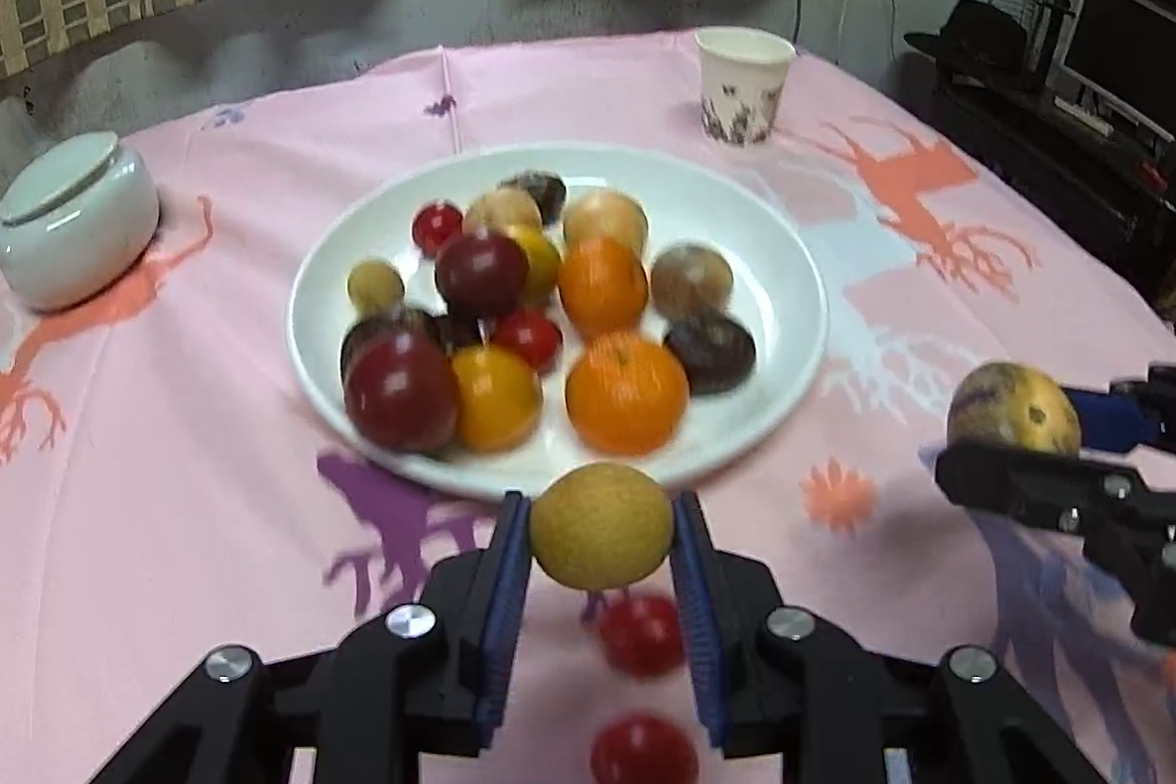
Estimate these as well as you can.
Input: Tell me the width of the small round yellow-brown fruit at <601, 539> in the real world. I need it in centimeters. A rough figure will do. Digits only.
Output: 3
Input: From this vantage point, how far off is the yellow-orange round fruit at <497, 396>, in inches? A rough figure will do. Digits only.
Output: 9
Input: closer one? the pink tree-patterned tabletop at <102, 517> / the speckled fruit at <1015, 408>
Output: speckled fruit
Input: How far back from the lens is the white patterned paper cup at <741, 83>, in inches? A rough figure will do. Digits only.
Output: 15
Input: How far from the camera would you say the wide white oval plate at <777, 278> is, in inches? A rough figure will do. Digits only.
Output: 12
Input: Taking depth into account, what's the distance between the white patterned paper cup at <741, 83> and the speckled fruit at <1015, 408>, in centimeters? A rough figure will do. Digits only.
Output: 32
